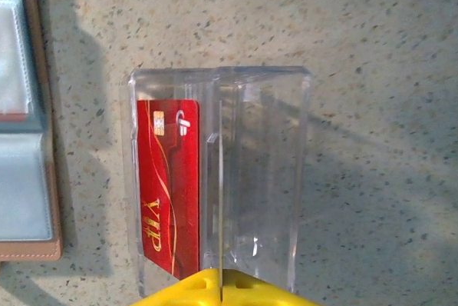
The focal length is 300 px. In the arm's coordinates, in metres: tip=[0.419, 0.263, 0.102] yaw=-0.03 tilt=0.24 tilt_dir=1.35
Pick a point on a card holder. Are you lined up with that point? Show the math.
Card holder: pixel (14, 192)
Going straight down, the gripper lands at: (214, 200)
Error right in the image ≈ -0.110 m
Error up in the image ≈ 0.010 m
Image right, in the arm's axes = (cos(yaw), sin(yaw)) = (cos(-0.03), sin(-0.03)) = (1.000, -0.030)
Image up, in the arm's axes = (-sin(yaw), cos(yaw)) = (0.030, 1.000)
Move = error right × image right + error up × image up = -0.110 × (1.000, -0.030) + 0.010 × (0.030, 1.000) = (-0.110, 0.013) m
Goal = tip + move = (0.419, 0.263) + (-0.110, 0.013) = (0.309, 0.276) m
Distance to move = √((-0.110)² + 0.013²) = 0.111 m
Lined up (within 0.02 m)? 0.111 ≥ 0.02, so no
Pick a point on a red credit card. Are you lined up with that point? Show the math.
Red credit card: pixel (167, 121)
Going straight down, the gripper lands at: (214, 200)
Error right in the image ≈ -0.019 m
Error up in the image ≈ 0.047 m
Image right, in the arm's axes = (cos(yaw), sin(yaw)) = (cos(-0.03), sin(-0.03)) = (1.000, -0.030)
Image up, in the arm's axes = (-sin(yaw), cos(yaw)) = (0.030, 1.000)
Move = error right × image right + error up × image up = -0.019 × (1.000, -0.030) + 0.047 × (0.030, 1.000) = (-0.018, 0.048) m
Goal = tip + move = (0.419, 0.263) + (-0.018, 0.048) = (0.401, 0.311) m
Distance to move = √((-0.018)² + 0.048²) = 0.051 m
Lined up (within 0.02 m)? 0.051 ≥ 0.02, so no
